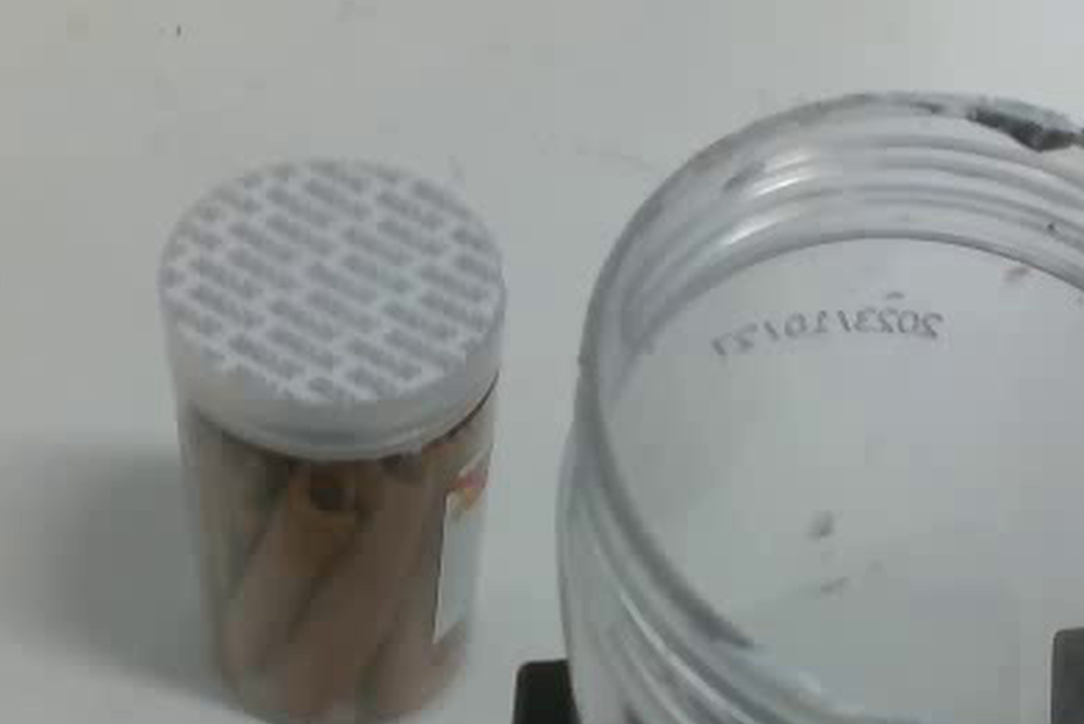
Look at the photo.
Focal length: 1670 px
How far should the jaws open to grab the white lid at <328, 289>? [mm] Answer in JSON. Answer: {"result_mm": 61}
